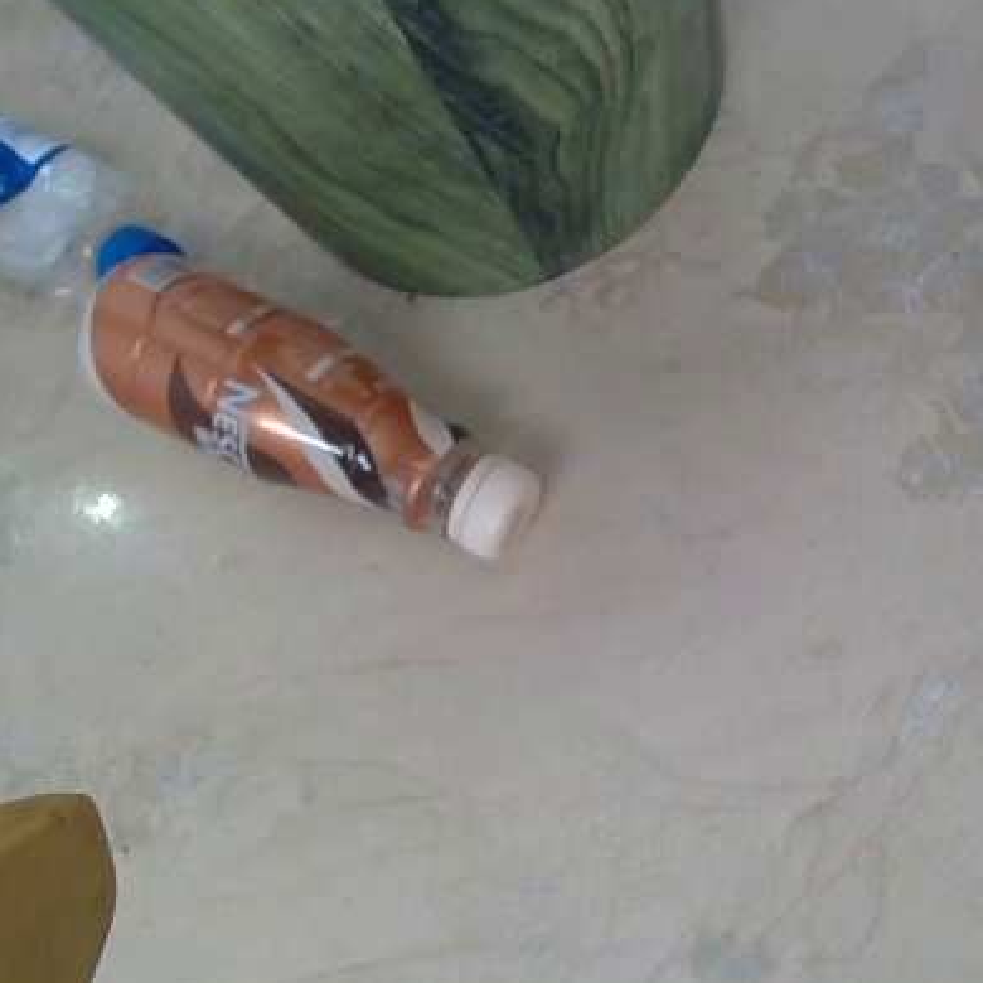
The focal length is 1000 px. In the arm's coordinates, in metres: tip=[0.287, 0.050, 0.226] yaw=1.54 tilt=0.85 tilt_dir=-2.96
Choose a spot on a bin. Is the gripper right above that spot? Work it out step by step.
Bin: pixel (427, 66)
Spot straight below the gripper: (778, 853)
Error right in the image ≈ -0.068 m
Error up in the image ≈ 0.187 m
Image right, in the arm's axes = (cos(yaw), sin(yaw)) = (cos(1.54), sin(1.54)) = (0.031, 1.000)
Image up, in the arm's axes = (-sin(yaw), cos(yaw)) = (-1.000, 0.031)
Move = error right · image right + error up · image up = -0.068 · (0.031, 1.000) + 0.187 · (-1.000, 0.031) = (-0.189, -0.062) m
New position = tip + move = (0.287, 0.050) + (-0.189, -0.062) = (0.098, -0.012) m
Distance to move = √((-0.189)² + (-0.062)²) = 0.199 m
Lined up (within 0.02 m)? 0.199 ≥ 0.02, so no
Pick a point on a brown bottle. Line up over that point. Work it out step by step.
Brown bottle: pixel (286, 419)
Spot straight below the gripper: (778, 853)
Error right in the image ≈ -0.143 m
Error up in the image ≈ 0.129 m
Image right, in the arm's axes = (cos(yaw), sin(yaw)) = (cos(1.54), sin(1.54)) = (0.031, 1.000)
Image up, in the arm's axes = (-sin(yaw), cos(yaw)) = (-1.000, 0.031)
Move = error right · image right + error up · image up = -0.143 · (0.031, 1.000) + 0.129 · (-1.000, 0.031) = (-0.133, -0.139) m
New position = tip + move = (0.287, 0.050) + (-0.133, -0.139) = (0.154, -0.089) m
Distance to move = √((-0.133)² + (-0.139)²) = 0.192 m
Lined up before moving (within 0.02 m)? 0.192 ≥ 0.02, so no
